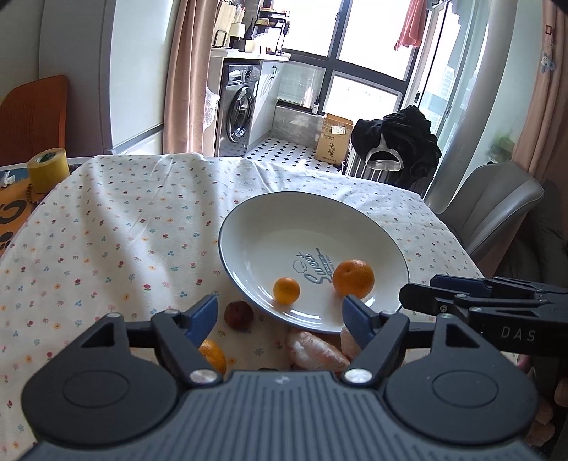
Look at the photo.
Q: Find the distance between the surface at (169,409) and the floral-clothed table at (107,231). Give it in m.
A: 0.28m.
Q: Find the distance between the dark fruit at (239,315) and the glossy white plate at (249,227). Give it in m.
A: 0.11m.
Q: Find the distance between the surface at (159,288) and the surface at (197,86). Give it in m.
A: 1.14m.
Q: Find the distance between the surface at (426,156) and the surface at (111,309). Give it in m.
A: 1.26m.
Q: Find the distance between the surface at (418,149) and the surface at (266,124). Give it in m.
A: 1.80m.
Q: How far off is the glossy white plate at (249,227) from whoever took this picture? Give it in m.
A: 0.30m.
Q: What's the distance from my viewpoint to the surface at (266,124)? Give it in m.
A: 2.50m.
Q: Work out how much farther the surface at (197,86) lies from the camera than the surface at (159,288) does. Give it in m.
A: 0.82m.
